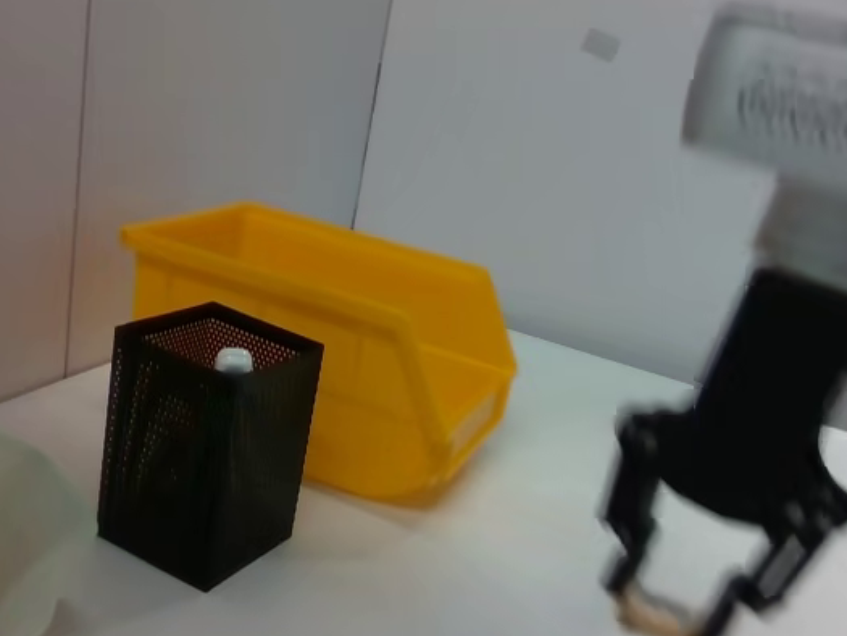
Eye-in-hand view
Query: How wide should I open the fingers to get around the square black pen holder, in centimeters? Number only.
Result: 9.6
Query: Which is closest to the camera between the yellow bin and the square black pen holder?
Result: square black pen holder
Query: What's the 3D distance the square black pen holder located at (207, 444) to the yellow bin located at (407, 322), in centimeters? Number only.
Result: 13.3
Query: Give me the longest visible dimension of the square black pen holder. (Unit: centimeters) Number only.
Result: 13.7
